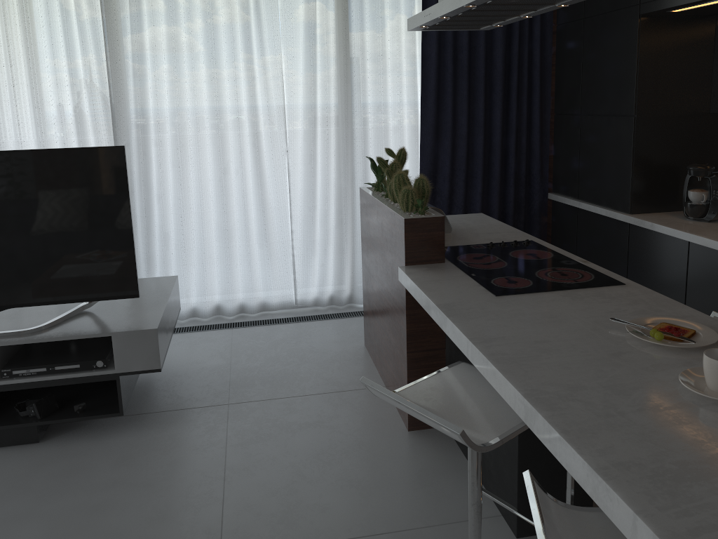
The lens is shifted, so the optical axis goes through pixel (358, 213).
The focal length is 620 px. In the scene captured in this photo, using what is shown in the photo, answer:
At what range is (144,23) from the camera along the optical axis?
3.93 meters

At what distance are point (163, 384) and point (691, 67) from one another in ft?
11.1

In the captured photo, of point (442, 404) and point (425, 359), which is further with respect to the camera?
point (425, 359)

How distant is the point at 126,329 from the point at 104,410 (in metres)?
0.39

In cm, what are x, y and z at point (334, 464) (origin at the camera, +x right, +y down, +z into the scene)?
(-10, 102, 252)

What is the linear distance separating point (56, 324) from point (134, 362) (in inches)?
16.5

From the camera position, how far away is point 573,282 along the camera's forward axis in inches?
90.6

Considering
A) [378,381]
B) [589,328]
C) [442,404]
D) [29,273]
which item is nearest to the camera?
[442,404]

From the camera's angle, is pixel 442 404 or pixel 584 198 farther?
pixel 584 198

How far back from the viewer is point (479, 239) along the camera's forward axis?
10.0 feet

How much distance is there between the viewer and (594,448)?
4.02 feet

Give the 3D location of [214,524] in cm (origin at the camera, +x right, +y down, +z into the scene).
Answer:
(-51, 109, 218)

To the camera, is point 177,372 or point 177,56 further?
point 177,56

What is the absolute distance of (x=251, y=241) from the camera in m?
4.26

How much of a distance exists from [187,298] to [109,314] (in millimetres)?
1337

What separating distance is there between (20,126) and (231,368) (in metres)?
2.04

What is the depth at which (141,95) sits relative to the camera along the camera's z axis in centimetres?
393

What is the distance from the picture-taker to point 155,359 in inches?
107

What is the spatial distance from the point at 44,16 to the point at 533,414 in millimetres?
3787

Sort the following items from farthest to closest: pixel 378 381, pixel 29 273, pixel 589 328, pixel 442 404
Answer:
1. pixel 378 381
2. pixel 29 273
3. pixel 589 328
4. pixel 442 404

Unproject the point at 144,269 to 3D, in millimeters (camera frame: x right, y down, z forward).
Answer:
(-1430, 367, 4135)

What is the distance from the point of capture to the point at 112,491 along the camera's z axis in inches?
94.1

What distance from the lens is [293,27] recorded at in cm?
406
